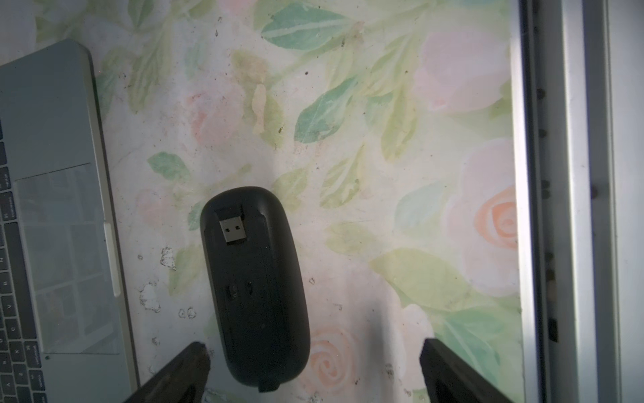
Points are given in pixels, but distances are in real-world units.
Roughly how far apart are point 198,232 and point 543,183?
211 millimetres

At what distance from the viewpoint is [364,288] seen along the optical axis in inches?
5.55

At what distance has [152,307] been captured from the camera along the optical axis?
17.0 centimetres

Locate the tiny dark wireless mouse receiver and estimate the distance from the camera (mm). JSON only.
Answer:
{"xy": [233, 229], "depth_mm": 126}

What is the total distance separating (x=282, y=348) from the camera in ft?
0.40

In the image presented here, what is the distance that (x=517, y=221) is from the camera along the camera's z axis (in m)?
0.12

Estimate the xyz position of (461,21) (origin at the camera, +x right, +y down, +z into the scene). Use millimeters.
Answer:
(80, -99, 124)

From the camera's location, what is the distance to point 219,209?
12.8 centimetres

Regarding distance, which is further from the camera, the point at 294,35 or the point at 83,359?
the point at 83,359

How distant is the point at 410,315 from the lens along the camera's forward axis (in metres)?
0.14

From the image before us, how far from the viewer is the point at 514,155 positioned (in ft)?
0.40

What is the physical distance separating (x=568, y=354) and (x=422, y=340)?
7.4 centimetres

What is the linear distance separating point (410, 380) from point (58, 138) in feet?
0.96

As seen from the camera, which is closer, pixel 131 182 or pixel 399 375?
pixel 399 375

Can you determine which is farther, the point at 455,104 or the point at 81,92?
the point at 81,92

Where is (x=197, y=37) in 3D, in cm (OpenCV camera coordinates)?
(-8.0, -11.3, 15.3)

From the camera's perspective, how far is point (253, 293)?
0.12 metres

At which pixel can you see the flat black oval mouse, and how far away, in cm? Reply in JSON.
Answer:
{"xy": [258, 296], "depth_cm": 12.5}

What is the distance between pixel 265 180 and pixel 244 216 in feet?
0.11
